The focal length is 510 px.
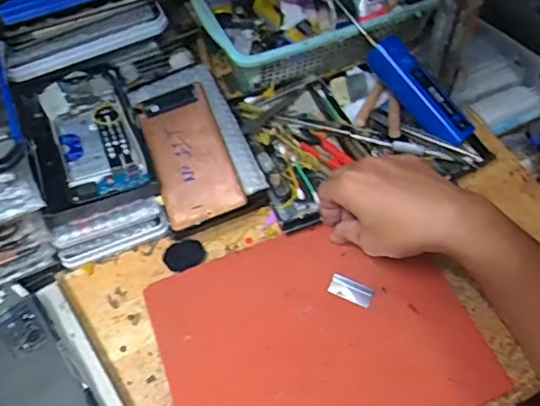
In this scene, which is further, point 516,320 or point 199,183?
point 199,183

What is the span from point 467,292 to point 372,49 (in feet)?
0.85

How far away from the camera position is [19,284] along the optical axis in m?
0.46

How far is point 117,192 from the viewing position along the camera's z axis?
0.47 m

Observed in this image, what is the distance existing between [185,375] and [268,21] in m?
0.40

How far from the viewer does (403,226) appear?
0.39m

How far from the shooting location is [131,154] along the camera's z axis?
49.1cm

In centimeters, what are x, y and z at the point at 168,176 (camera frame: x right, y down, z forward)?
(-9.6, -2.5, 49.1)

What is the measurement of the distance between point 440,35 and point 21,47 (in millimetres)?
411

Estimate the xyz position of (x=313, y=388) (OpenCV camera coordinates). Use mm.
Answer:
(35, 149, 410)

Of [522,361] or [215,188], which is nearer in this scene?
[522,361]

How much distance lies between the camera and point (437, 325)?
0.43 m

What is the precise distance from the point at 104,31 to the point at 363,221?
1.112ft

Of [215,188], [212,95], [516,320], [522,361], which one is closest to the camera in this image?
[516,320]

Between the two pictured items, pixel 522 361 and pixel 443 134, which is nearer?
pixel 522 361

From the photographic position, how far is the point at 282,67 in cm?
56.2

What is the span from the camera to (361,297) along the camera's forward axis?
17.60 inches

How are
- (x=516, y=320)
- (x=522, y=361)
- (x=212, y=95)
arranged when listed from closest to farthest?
(x=516, y=320) < (x=522, y=361) < (x=212, y=95)

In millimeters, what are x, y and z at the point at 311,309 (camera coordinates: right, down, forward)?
(37, 93, 447)

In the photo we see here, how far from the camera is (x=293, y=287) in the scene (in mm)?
458

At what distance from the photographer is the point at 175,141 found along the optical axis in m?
0.51

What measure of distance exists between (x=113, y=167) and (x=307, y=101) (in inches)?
8.78
